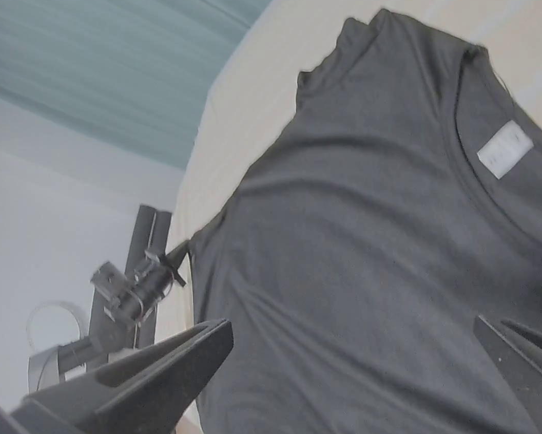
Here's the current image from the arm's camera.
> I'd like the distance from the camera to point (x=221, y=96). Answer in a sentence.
That's 0.987 metres.
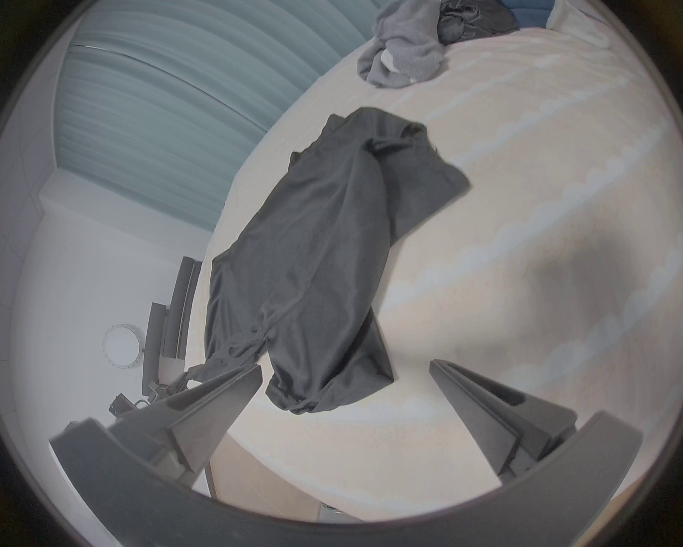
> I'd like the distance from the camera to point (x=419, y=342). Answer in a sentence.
That's 0.105 metres.
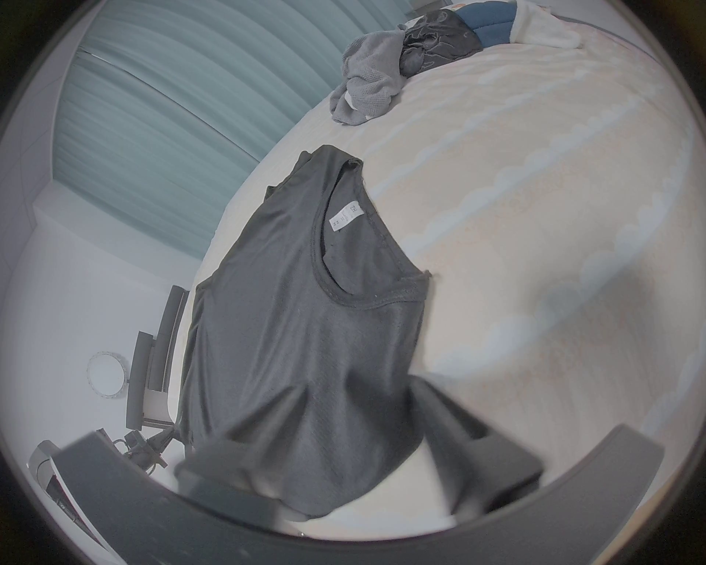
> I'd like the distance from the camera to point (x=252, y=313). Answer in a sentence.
That's 0.220 metres.
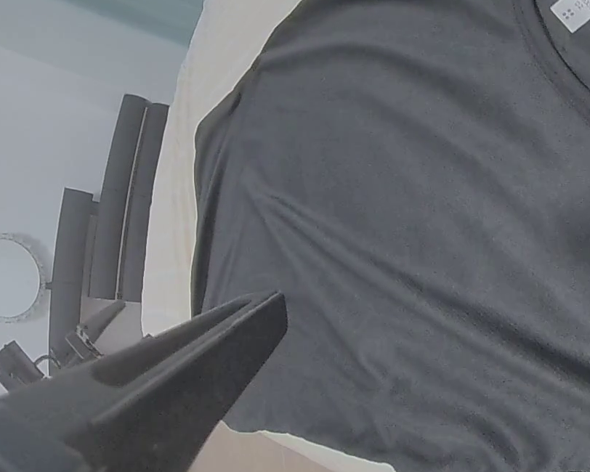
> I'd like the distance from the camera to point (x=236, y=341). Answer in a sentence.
That's 0.092 metres.
